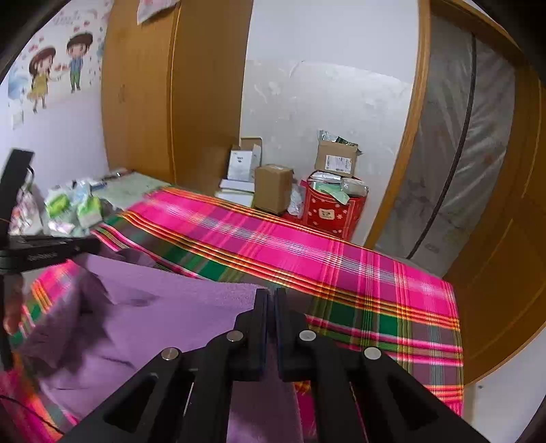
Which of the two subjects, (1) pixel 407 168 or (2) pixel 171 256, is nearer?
(2) pixel 171 256

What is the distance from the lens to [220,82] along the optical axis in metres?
0.860

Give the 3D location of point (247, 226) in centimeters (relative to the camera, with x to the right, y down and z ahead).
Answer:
(-4.7, -2.6, 41.9)

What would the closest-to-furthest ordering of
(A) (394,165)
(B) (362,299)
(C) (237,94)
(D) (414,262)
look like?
(B) (362,299)
(A) (394,165)
(C) (237,94)
(D) (414,262)

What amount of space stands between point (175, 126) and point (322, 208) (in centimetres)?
78.1

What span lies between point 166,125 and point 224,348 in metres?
0.961

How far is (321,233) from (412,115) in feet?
2.951

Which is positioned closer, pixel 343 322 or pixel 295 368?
pixel 295 368

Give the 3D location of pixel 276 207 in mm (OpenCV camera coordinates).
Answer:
(32, -167, 1082)

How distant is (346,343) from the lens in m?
0.242

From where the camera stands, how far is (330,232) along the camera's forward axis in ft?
3.383

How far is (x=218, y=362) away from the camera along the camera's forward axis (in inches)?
2.31

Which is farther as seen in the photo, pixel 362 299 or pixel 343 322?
pixel 362 299

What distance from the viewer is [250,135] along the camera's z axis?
3.966 ft

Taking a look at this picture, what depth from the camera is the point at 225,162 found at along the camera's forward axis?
123.8 cm

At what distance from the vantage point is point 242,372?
0.199 ft

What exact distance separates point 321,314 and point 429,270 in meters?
1.694

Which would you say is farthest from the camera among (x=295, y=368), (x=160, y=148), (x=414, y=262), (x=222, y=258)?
(x=414, y=262)

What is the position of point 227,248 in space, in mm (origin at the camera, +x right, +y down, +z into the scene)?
(-77, 16, 363)

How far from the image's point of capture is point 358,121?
0.893m

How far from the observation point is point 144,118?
74.7 centimetres

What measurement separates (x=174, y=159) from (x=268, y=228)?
0.708 metres

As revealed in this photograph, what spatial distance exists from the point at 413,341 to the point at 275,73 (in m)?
1.305
